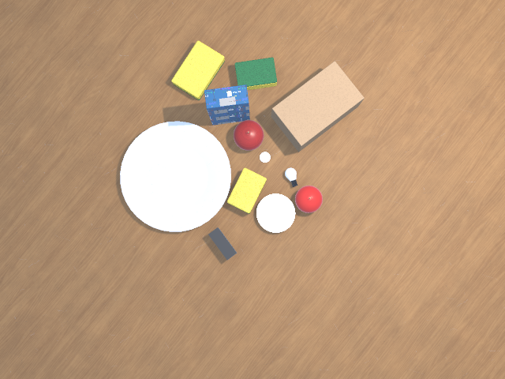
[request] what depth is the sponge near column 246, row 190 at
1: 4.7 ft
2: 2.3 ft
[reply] 1
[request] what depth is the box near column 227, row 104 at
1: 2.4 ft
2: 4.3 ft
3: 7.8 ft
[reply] 2
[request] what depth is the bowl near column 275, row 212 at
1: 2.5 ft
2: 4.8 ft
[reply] 2
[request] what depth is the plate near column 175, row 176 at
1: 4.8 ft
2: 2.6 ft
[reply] 1
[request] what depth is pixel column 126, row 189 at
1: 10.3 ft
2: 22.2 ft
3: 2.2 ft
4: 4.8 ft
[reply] 4
